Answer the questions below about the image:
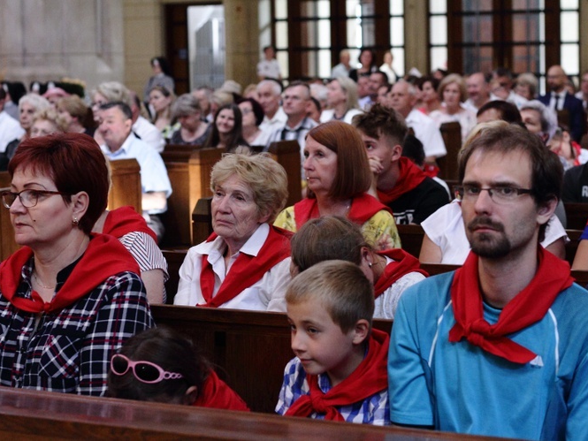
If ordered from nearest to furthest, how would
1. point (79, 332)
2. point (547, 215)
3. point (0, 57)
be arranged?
point (547, 215)
point (79, 332)
point (0, 57)

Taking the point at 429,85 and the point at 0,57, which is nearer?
the point at 429,85

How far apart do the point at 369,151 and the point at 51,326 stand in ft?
8.23

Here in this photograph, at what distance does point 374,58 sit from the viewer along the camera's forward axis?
609 inches

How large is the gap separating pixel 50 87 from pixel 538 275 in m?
11.2

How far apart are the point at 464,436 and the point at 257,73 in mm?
16065

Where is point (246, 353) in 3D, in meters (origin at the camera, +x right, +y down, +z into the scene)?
(-0.15, 0.41, 3.11)

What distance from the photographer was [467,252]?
4138 mm

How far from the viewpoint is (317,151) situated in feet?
13.1

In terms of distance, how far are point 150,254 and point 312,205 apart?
0.75 meters

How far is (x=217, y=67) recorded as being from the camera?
58.9ft

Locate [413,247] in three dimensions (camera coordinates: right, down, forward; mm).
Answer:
(557, 128, 4685)

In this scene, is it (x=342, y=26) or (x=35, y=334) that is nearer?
(x=35, y=334)

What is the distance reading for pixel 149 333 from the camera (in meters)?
2.43

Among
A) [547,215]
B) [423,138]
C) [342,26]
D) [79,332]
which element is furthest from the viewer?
[342,26]

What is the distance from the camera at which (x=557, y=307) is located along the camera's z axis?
215cm

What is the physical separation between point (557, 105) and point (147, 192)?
798 cm

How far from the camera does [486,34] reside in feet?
56.7

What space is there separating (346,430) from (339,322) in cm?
91

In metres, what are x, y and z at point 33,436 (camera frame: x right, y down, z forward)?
(-0.42, 0.34, 1.60)

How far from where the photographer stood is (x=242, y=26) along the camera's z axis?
17.2 m

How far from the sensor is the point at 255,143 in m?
8.85

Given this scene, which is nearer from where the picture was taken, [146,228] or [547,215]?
[547,215]
